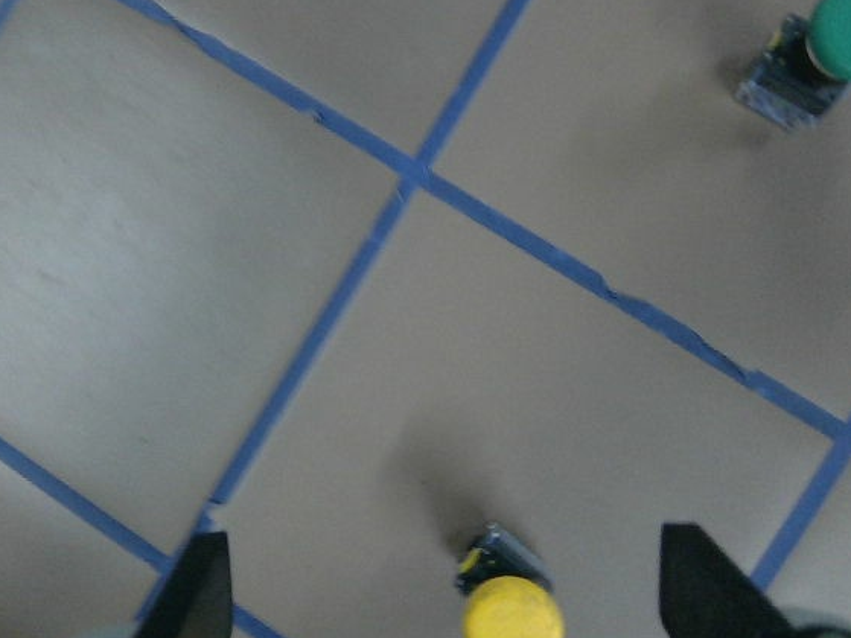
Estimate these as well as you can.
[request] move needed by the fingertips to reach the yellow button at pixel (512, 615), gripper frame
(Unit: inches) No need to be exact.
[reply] Right: 1 inch; down: 3 inches; forward: 4 inches
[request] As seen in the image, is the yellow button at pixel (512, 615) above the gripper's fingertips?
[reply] No
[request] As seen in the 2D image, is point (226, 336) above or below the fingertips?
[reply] Above
